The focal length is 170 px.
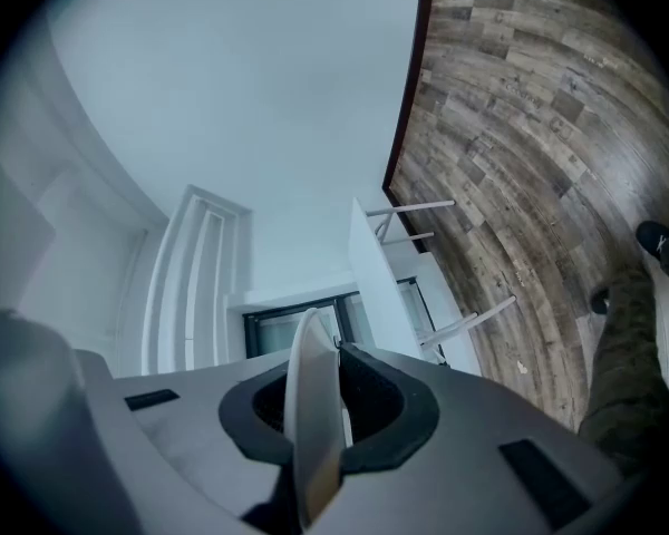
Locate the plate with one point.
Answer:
(313, 418)

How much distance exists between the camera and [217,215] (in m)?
1.531

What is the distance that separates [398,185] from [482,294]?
127.9cm

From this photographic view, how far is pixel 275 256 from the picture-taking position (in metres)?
1.396

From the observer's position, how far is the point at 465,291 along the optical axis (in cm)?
105.2

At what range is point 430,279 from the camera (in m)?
1.353

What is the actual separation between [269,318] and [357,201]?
1.256m

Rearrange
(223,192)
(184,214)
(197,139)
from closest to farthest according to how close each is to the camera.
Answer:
(197,139) < (184,214) < (223,192)

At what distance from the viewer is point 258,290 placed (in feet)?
4.059

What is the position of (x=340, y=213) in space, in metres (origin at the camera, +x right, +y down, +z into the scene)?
(0.060, -0.523, 1.578)

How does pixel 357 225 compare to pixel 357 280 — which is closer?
pixel 357 225

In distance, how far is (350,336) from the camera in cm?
139.1

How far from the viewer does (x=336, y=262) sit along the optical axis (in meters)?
1.363

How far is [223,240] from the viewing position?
4.888 ft

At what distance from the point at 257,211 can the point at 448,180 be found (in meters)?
1.746

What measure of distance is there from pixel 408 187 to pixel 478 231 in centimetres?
81.9

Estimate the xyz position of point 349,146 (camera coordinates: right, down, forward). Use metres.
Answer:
(0.132, -1.035, 1.252)

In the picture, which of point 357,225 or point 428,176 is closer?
point 357,225
